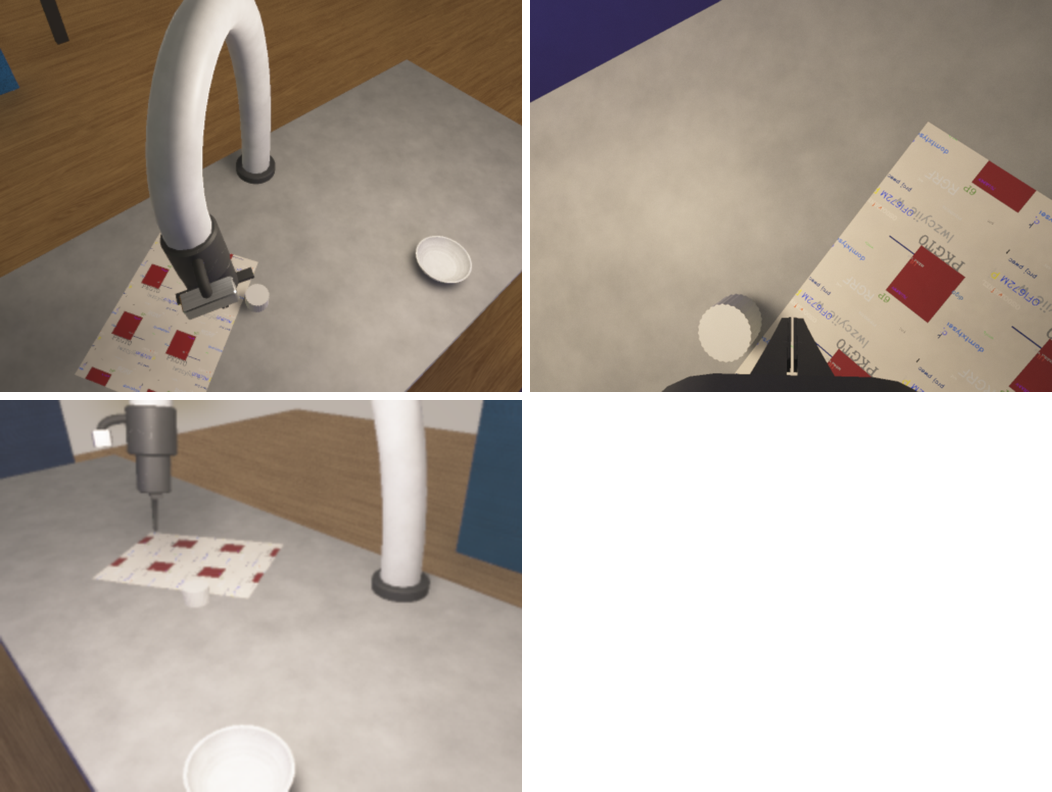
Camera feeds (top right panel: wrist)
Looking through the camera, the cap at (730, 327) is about 21.4 centimeters away.
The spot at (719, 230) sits 24.9 centimeters from the camera.
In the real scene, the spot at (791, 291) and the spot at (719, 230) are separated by 8.0 centimeters, point to point.
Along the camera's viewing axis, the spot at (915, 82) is 22.4 centimeters out.
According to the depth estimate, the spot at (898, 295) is 21.8 centimeters from the camera.
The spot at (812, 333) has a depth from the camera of 22.9 centimeters.
